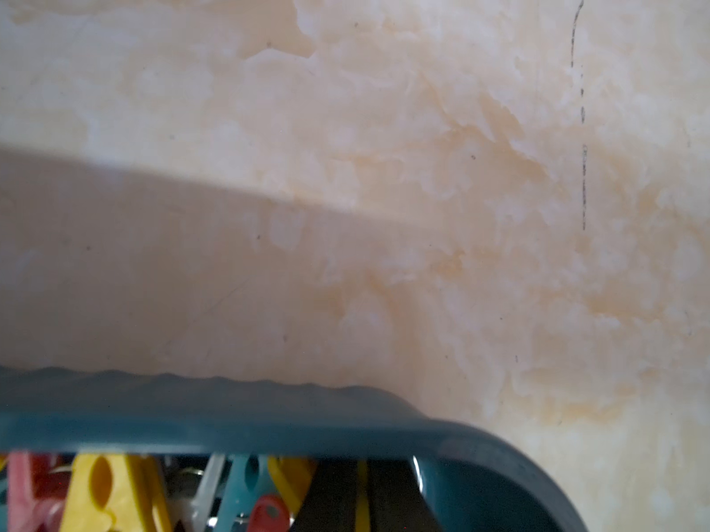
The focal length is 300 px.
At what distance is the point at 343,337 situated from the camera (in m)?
0.122

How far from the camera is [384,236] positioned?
129 mm

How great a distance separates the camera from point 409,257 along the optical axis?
13.1 centimetres

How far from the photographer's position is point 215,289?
113 mm

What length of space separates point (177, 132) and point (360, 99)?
75mm

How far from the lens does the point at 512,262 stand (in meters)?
0.143

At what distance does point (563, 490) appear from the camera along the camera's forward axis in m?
0.142

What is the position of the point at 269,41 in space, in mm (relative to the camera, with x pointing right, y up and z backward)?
(-36, 87, -123)

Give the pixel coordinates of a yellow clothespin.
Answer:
(361, 511)

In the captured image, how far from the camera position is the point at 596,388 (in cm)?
15.1

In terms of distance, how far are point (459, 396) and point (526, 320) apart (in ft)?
0.157

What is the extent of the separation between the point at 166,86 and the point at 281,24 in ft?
0.172

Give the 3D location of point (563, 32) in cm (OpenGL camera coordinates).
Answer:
(11.3, 11.8, -15.9)

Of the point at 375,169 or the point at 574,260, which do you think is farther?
the point at 574,260

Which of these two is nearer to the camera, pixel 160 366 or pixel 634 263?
pixel 160 366

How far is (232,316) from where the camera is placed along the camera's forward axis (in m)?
0.113

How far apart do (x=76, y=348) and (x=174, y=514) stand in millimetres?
60
